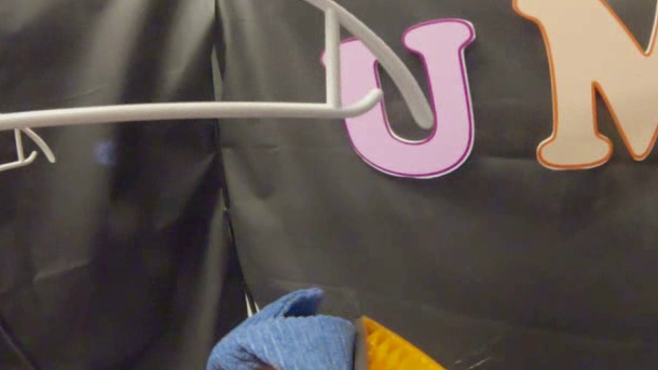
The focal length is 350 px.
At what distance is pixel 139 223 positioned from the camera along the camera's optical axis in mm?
661

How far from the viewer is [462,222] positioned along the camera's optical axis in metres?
0.550

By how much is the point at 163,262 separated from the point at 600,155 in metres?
0.878

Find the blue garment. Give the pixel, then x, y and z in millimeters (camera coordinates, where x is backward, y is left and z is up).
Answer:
[289,350], at (-100, 13, -61)

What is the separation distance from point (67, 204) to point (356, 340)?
2.174ft

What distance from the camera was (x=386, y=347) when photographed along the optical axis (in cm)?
10.9

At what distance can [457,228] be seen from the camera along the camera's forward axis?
1.824 feet

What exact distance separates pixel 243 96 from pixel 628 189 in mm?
837

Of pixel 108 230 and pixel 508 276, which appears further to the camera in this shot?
pixel 108 230

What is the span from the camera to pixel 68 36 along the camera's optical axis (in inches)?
20.39

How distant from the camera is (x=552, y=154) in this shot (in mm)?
424

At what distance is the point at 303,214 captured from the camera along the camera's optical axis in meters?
0.768

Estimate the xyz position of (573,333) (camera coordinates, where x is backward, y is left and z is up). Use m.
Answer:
(-0.441, -0.432, -0.303)

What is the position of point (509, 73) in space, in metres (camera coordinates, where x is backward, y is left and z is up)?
(-0.428, -0.264, 0.184)

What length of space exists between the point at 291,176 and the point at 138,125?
372 mm

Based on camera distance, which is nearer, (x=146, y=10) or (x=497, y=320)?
(x=497, y=320)

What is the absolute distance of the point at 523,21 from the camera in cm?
38.4

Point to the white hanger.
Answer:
[127, 107]
